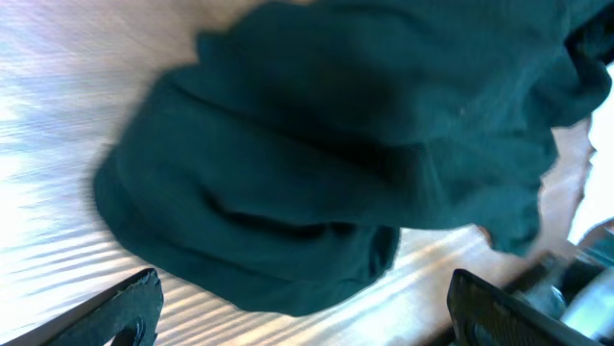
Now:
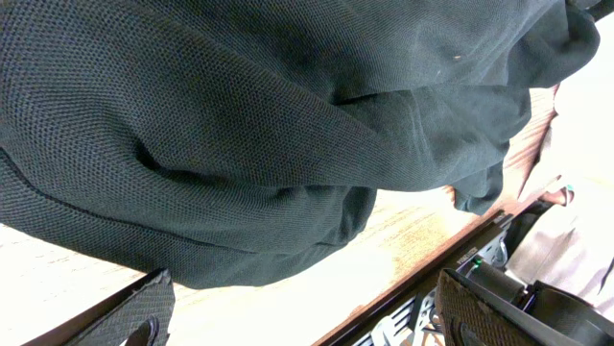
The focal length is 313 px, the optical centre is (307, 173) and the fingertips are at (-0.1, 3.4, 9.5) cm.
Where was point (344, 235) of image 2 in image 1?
[372, 273]
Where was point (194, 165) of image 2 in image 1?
[246, 207]
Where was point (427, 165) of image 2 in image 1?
[440, 207]
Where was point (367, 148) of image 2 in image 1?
[378, 194]
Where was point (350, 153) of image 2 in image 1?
[363, 198]
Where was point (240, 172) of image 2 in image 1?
[278, 212]
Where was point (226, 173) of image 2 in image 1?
[268, 213]
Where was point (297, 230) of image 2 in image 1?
[327, 263]
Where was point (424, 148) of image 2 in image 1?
[437, 192]
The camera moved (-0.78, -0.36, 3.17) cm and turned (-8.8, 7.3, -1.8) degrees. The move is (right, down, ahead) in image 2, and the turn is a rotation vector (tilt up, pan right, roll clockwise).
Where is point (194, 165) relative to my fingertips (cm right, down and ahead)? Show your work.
Match in image 1: (246, 207)
Lens distortion: small
Without the rotation = (246, 207) rotated by (8.8, -7.3, 1.8) degrees = (203, 156)
Disparity in x = 203 - 194 = 9 px, too small to triangulate
Depth by eye: about 8.7 cm
Right of the camera = (x - centre x) * depth / focal length = (194 - 307) * 8.7 / 313 = -3.1 cm
Down from the camera = (y - centre y) * depth / focal length = (165 - 173) * 8.7 / 313 = -0.2 cm
Offset = (right, down, depth) - fingertips = (-3.1, -0.2, 8.7) - (-0.1, 3.4, 9.5) = (-3.0, -3.6, -0.8) cm
Is that point where the fingertips would close? no
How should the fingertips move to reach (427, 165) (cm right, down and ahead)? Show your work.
Match in image 1: (440, 207)
Lens distortion: small
Without the rotation = (440, 207) rotated by (8.8, -7.3, 1.8) degrees = (394, 162)
Disparity in x = 394 - 427 = -33 px
Pixels from centre = 394 - 307 = 87 px
Depth = (focal length * move right - pixels from centre * move ahead) / disparity = (313 * (-0.78) - 87 * 3.17) / (-33) = (-244.14 - 275.79) / (-33) = -519.93 / (-33) = 15.8 cm
Right of the camera = (x - centre x) * depth / focal length = (427 - 307) * 15.8 / 313 = 6.1 cm
Down from the camera = (y - centre y) * depth / focal length = (165 - 173) * 15.8 / 313 = -0.4 cm
Offset = (right, down, depth) - fingertips = (6.1, -0.4, 15.8) - (-0.1, 3.4, 9.5) = (6.2, -3.8, 6.3) cm
Is that point where the fingertips would close? no
